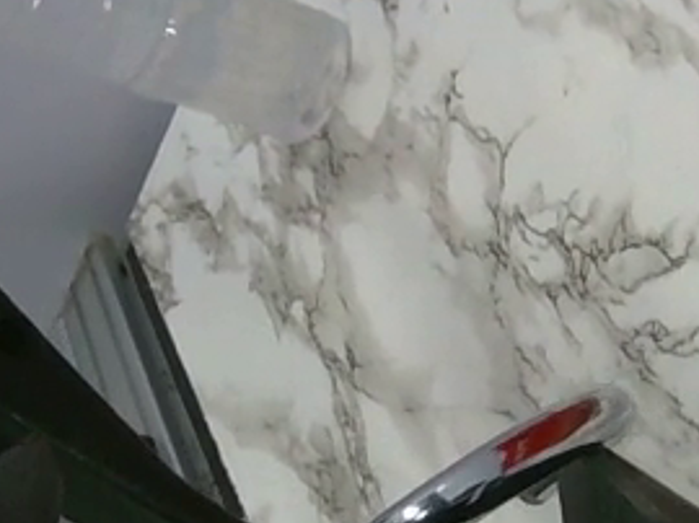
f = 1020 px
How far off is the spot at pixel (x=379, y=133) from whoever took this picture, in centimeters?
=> 44.7 centimeters.
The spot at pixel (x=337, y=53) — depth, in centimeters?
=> 47.9 centimeters.
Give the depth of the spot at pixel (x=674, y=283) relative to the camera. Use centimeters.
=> 29.8 centimeters.
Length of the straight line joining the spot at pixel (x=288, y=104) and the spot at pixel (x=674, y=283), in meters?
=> 0.232 meters.
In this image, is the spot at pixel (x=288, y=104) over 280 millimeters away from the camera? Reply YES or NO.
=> YES.
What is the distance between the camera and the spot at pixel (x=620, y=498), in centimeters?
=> 11.6 centimeters.
